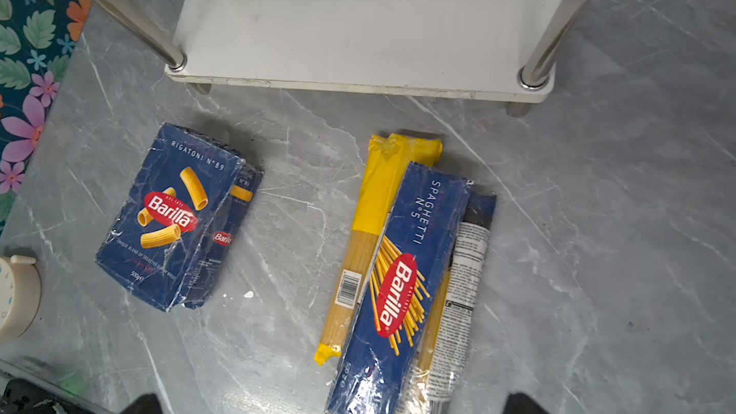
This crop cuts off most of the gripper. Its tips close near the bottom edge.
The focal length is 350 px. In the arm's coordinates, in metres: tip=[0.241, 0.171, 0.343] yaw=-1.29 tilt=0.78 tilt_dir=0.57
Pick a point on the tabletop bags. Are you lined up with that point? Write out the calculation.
Tabletop bags: pixel (396, 289)
Going straight down, the gripper lands at: (400, 342)
Error right in the image ≈ -0.001 m
Error up in the image ≈ 0.048 m
Image right, in the arm's axes = (cos(yaw), sin(yaw)) = (cos(-1.29), sin(-1.29)) = (0.277, -0.961)
Image up, in the arm's axes = (-sin(yaw), cos(yaw)) = (0.961, 0.277)
Move = error right × image right + error up × image up = -0.001 × (0.277, -0.961) + 0.048 × (0.961, 0.277) = (0.046, 0.014) m
Target = tip + move = (0.241, 0.171) + (0.046, 0.014) = (0.287, 0.185) m
Distance to move = √(0.046² + 0.014²) = 0.048 m
Lined up (within 0.02 m)? 0.048 ≥ 0.02, so no
